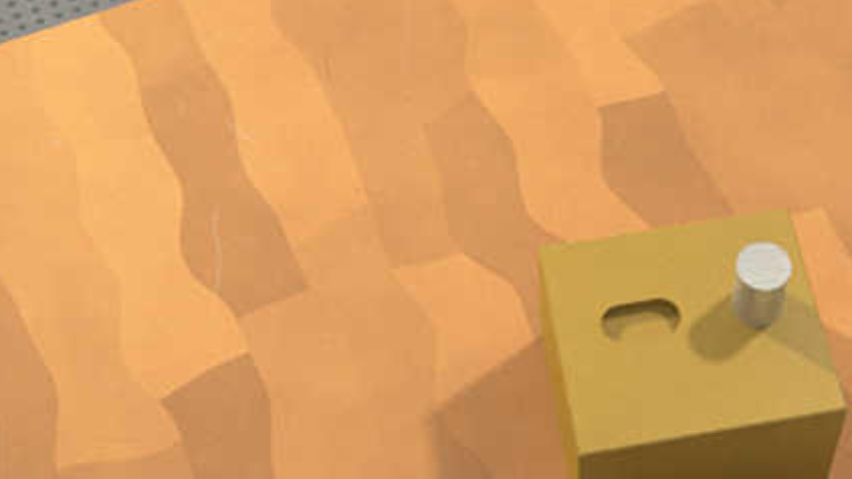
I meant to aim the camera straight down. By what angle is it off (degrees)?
~31 degrees

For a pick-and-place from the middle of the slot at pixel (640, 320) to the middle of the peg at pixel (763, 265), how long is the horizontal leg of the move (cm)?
~3 centimetres

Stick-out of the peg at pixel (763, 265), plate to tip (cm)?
~2 centimetres

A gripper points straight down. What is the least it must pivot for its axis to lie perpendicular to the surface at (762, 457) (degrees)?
~90 degrees

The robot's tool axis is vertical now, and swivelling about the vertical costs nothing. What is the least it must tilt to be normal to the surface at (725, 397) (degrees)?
~0 degrees

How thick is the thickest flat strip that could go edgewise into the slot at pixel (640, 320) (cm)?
~1 centimetre

